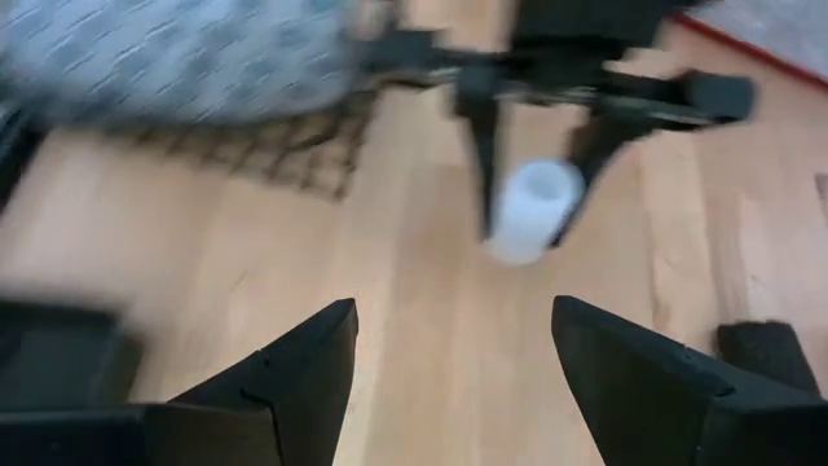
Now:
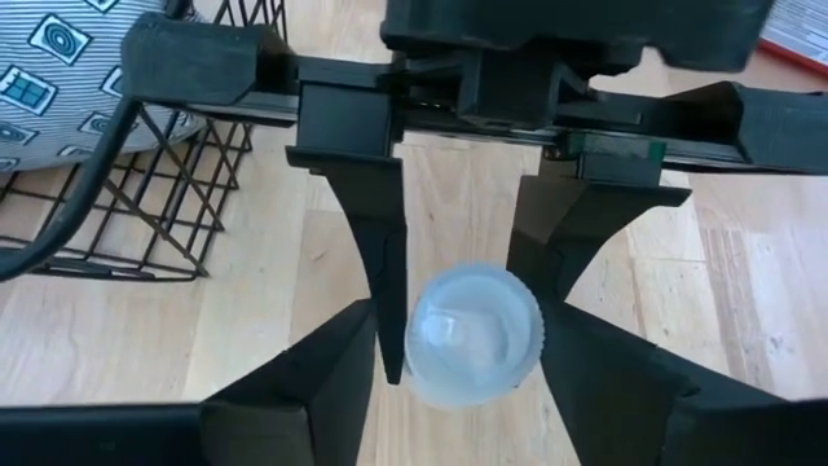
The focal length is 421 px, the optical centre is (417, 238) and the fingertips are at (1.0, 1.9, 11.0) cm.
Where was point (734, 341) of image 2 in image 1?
[722, 275]
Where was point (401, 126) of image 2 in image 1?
[495, 90]
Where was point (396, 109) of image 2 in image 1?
[494, 79]
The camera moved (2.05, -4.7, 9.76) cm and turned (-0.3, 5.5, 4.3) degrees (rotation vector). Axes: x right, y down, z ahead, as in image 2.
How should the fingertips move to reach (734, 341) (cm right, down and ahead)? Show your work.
In image 1: (722, 275)
Lens distortion: small
Without the rotation = (722, 275) rotated by (0.3, -5.5, -4.3) degrees = (666, 250)
Shift in y = 250 - 341 = -91 px
Pixels from centre = 250 - 238 = 12 px
Depth = (focal length · move down - pixels from centre · move ahead) / shift = (421 · (-4.7) - 12 · 9.76) / (-91) = (-1978.7 - 117.12) / (-91) = -2095.82 / (-91) = 23.0 cm
Right of the camera ≈ 17.6 cm
Down from the camera ≈ 5.7 cm
Offset = (right, down, depth) - fingertips = (17.6, 5.7, 23.0) - (1.0, 1.9, 11.0) = (16.6, 3.8, 12.0) cm
If I closed now, would that point be between the fingertips? no
